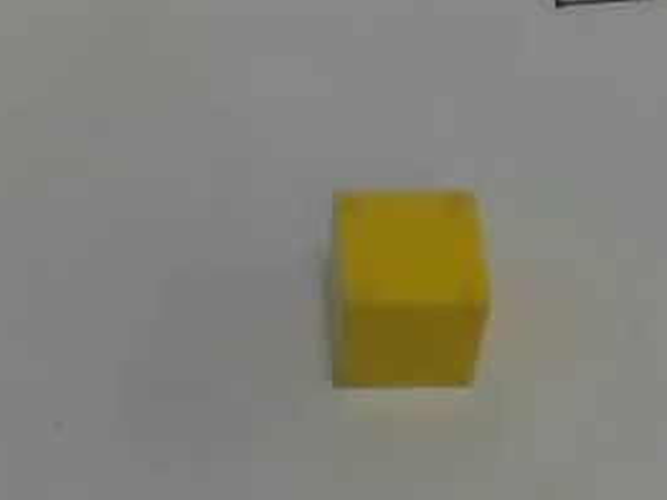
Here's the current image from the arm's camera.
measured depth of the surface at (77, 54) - 20.8 inches
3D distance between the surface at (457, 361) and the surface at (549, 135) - 4.4 inches
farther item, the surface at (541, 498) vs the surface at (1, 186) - the surface at (1, 186)
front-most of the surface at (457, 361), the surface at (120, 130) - the surface at (457, 361)
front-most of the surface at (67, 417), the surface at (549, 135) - the surface at (67, 417)
